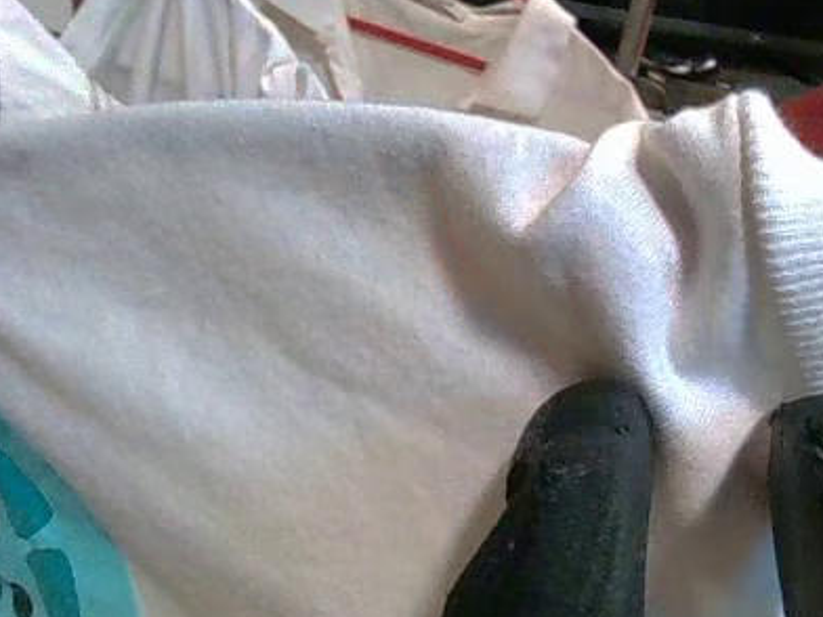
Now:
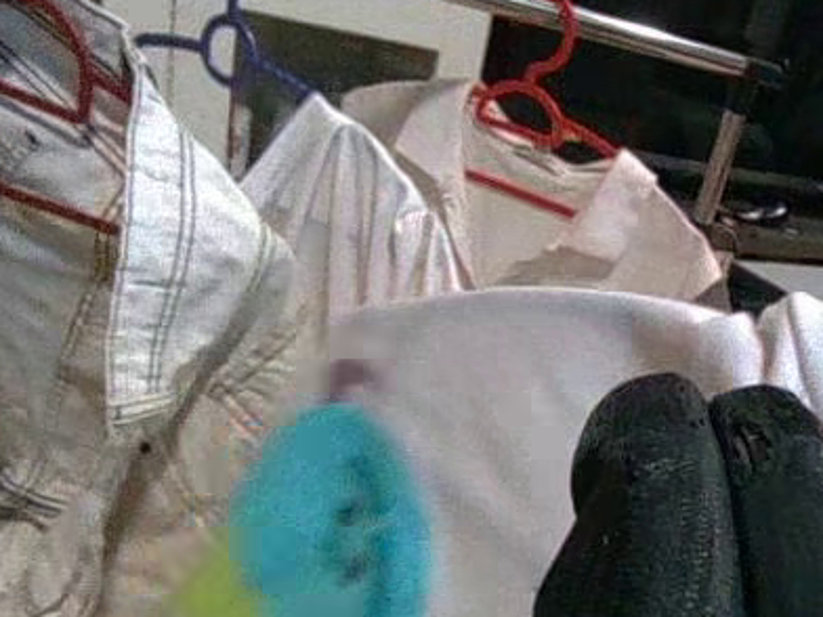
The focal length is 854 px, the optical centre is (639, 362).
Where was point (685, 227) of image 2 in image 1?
[610, 74]
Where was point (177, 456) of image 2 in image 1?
hidden
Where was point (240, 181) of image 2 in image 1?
[61, 32]
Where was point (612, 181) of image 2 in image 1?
[526, 26]
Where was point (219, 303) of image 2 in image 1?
hidden
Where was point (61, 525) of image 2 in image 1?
out of view
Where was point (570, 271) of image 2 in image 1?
hidden
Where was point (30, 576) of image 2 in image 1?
out of view
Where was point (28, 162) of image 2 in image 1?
out of view
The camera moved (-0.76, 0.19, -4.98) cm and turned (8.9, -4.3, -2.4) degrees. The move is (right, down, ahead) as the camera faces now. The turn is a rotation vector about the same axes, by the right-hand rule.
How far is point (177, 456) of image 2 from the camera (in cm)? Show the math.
In image 1: hidden, so can't triangulate
Estimated depth ≈ 53.5 cm
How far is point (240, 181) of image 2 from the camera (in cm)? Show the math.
In image 1: (61, 32)
Lens distortion: small
With the camera's turn undone = (61, 32) rotated by (-8.9, 4.3, 2.4) degrees = (184, 168)
Shift in x = 184 - 240 = -56 px
Pixels from centre = 184 - 639 = -455 px
Depth = (focal length × move right - pixels from centre × move ahead) / shift = (854 × (-0.76) - (-455) × (-4.98)) / (-56) = (-649.04 - 2265.9) / (-56) = -2914.94 / (-56) = 52.1 cm
